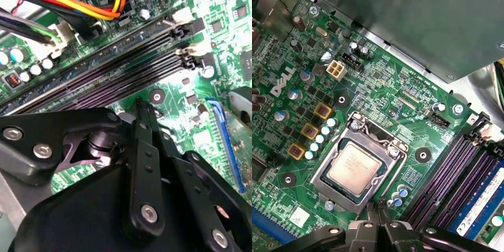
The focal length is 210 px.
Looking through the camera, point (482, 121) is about 150 mm away.
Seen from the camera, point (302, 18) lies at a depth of 157 mm.
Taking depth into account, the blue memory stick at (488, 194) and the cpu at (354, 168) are 93 mm apart.
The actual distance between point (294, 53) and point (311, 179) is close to 98 mm.
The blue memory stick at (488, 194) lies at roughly 142 mm from the camera.
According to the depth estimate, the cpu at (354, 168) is 154 mm from the camera.
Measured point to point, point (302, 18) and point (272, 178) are 128 mm apart.
